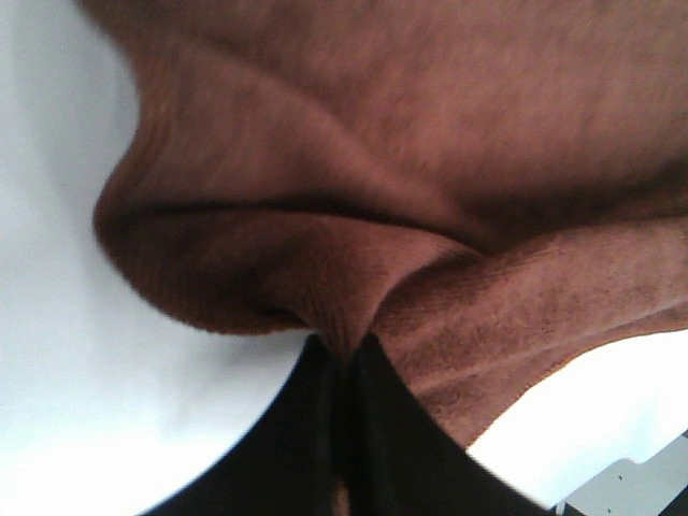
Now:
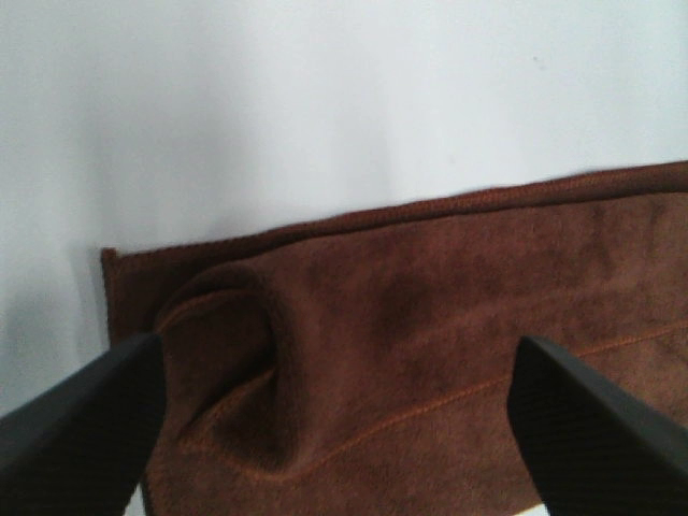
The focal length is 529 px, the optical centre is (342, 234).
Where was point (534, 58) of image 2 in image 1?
out of view
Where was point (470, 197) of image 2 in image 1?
out of view
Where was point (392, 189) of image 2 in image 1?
out of view
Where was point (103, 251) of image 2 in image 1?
out of view
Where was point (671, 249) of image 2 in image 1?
out of view
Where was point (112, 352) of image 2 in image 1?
on the gripper
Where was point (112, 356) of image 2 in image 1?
on the gripper
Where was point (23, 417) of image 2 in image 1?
on the gripper
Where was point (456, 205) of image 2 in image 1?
out of view
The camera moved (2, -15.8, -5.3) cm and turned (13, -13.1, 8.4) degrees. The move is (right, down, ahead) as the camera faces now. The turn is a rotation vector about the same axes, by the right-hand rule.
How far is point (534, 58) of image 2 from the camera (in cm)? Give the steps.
In image 1: out of view, so can't triangulate
Depth by eye ≈ 23.6 cm
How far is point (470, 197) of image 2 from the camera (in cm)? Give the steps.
In image 1: out of view, so can't triangulate
Depth by eye ≈ 22.0 cm
